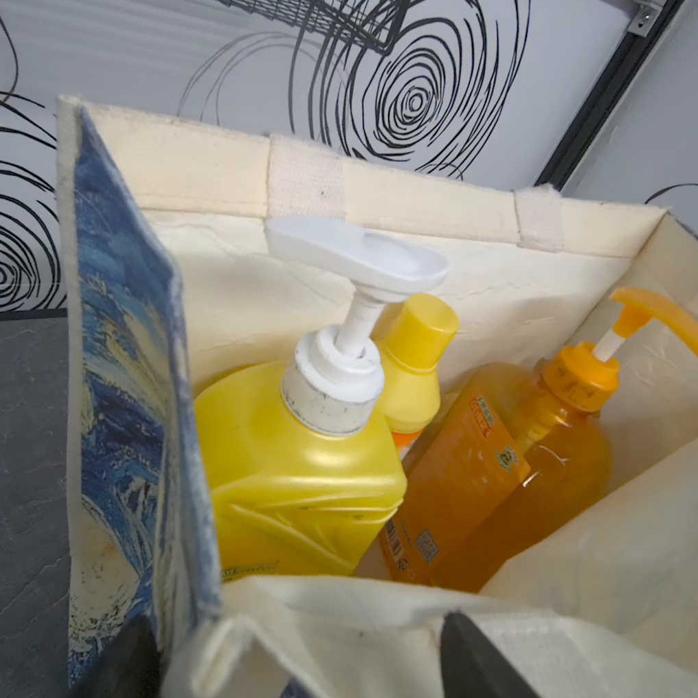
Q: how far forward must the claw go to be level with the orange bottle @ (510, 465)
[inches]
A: 6.2 inches.
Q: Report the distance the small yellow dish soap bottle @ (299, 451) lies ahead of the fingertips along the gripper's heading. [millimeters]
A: 73 millimeters.
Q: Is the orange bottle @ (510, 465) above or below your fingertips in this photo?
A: Above.
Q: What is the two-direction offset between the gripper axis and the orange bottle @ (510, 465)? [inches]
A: 5.0 inches to the right and 3.2 inches down.
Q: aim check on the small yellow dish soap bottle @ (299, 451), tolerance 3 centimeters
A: Yes.
